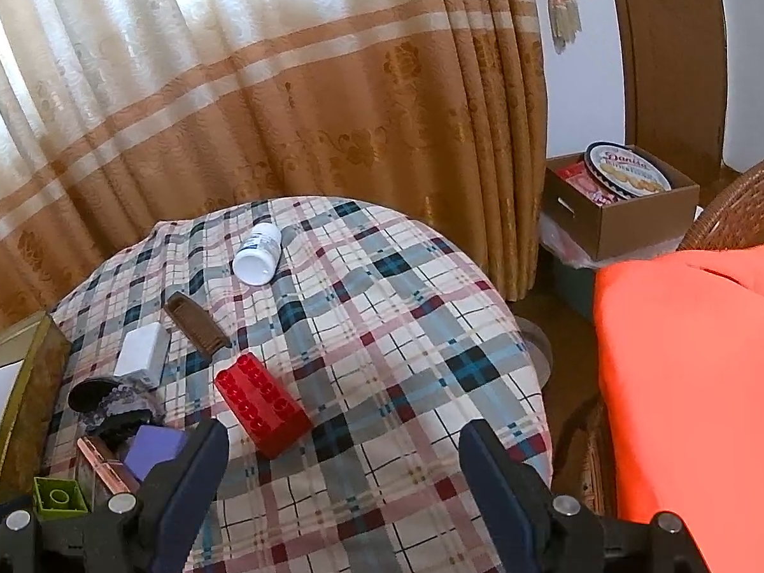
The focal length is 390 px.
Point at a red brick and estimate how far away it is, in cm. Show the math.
Pixel: (263, 400)
Edge pixels: (238, 421), (284, 387)
Apparent size = √((284 - 238)² + (421 - 387)²) = 57 px
Actual size ≈ 3.2 cm
Depth = focal length × actual size / apparent size = 390 × 3.2 / 57 = 21.9 cm
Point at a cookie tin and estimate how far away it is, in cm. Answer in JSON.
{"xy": [625, 175], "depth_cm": 70.9}
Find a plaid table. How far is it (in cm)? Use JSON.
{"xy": [400, 505], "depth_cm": 15.4}
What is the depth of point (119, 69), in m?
0.435
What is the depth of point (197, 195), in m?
0.597
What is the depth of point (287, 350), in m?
0.254
